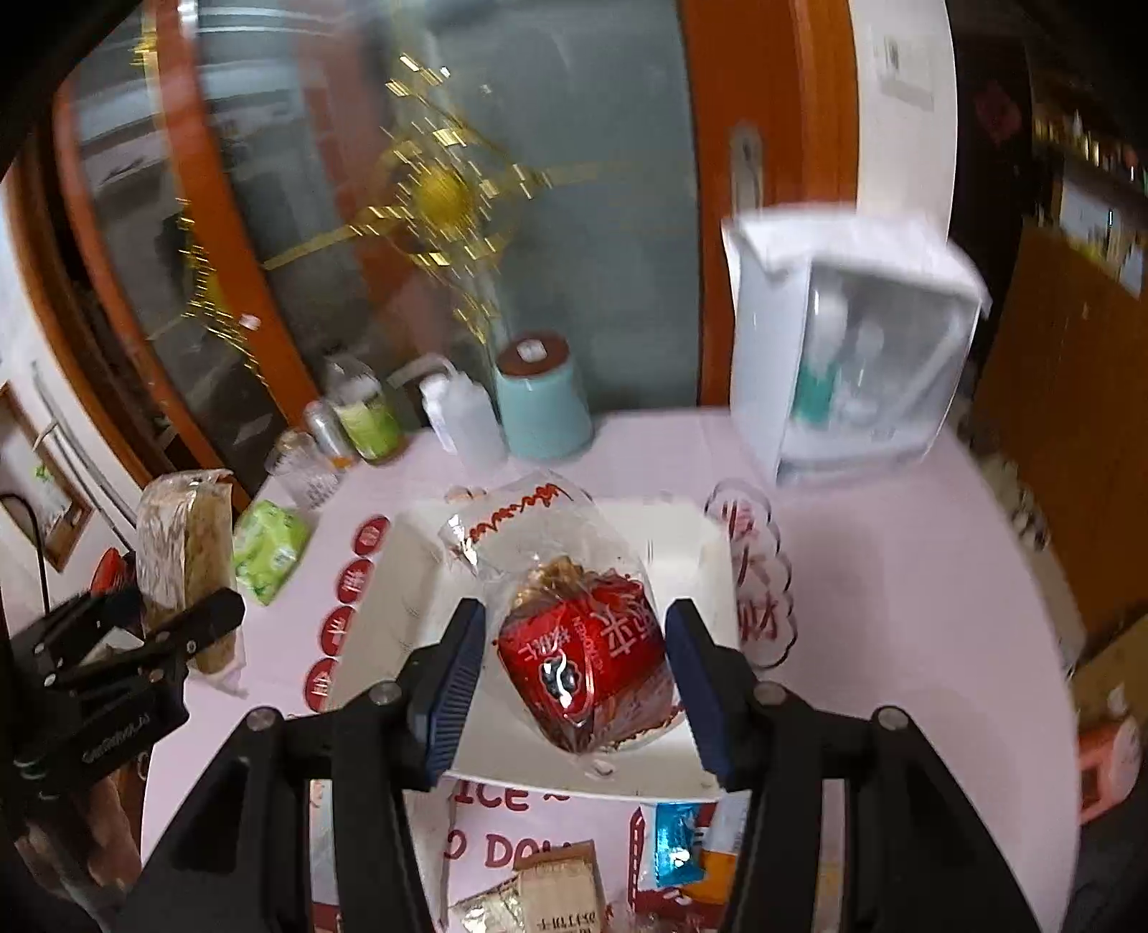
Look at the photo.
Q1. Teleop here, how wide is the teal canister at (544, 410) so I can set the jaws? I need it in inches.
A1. 3.9 in

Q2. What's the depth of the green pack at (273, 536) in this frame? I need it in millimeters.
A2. Roughly 487 mm.

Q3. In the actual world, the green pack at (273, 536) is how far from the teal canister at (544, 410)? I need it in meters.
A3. Roughly 0.402 m.

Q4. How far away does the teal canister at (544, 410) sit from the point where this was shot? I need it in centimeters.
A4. About 50.0 cm.

